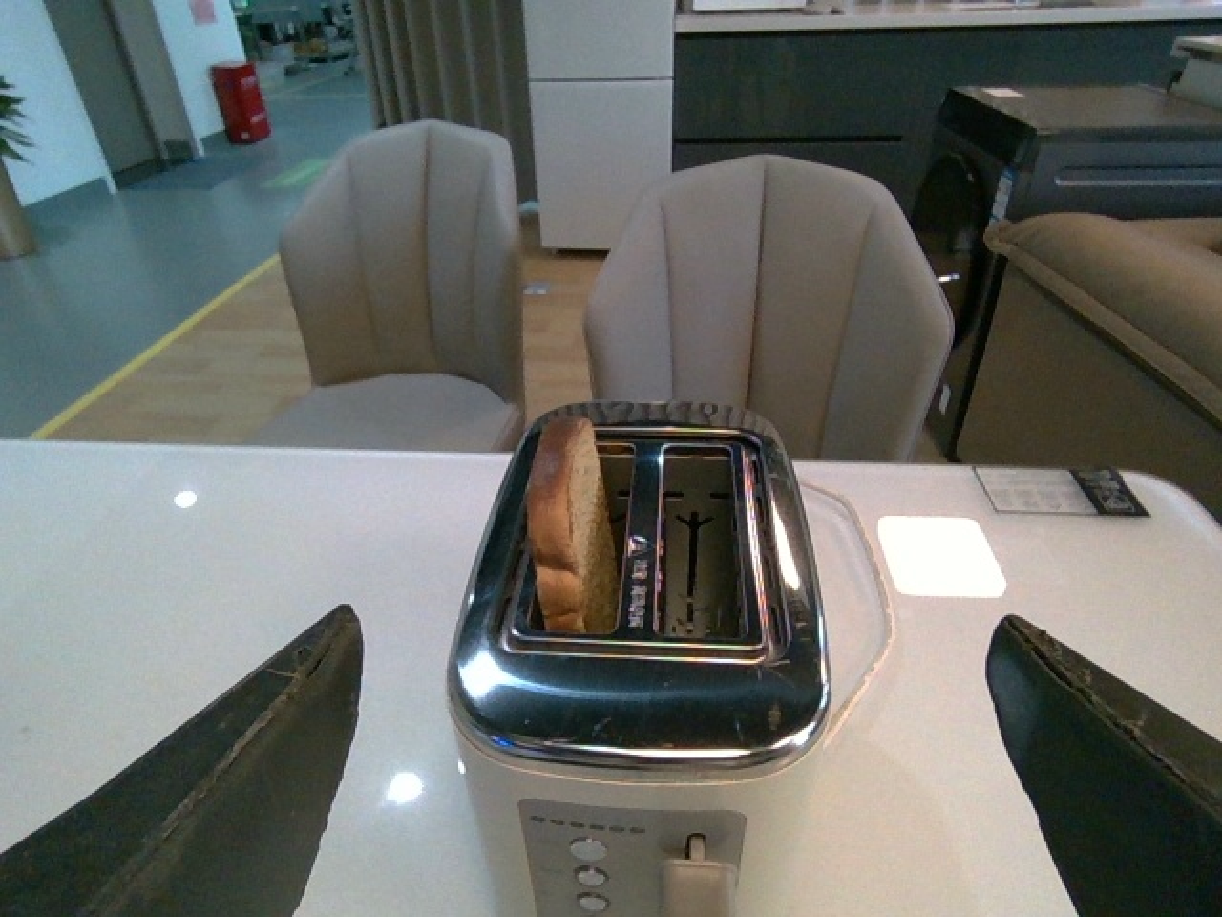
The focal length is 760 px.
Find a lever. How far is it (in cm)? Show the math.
Location: (694, 868)
Endpoints: (663, 875), (736, 875)
Size in the image = 736 - 663 = 73 px
Physical size: about 2.8 cm
Distance = focal length * physical size / size in the image = 760 * 2.8 / 73 = 29.2 cm
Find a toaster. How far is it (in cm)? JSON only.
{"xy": [640, 763], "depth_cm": 26.7}
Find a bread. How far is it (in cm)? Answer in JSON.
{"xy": [569, 526], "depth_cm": 32.9}
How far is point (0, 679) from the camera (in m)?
0.541
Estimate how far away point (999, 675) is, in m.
0.098
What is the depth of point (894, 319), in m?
1.053
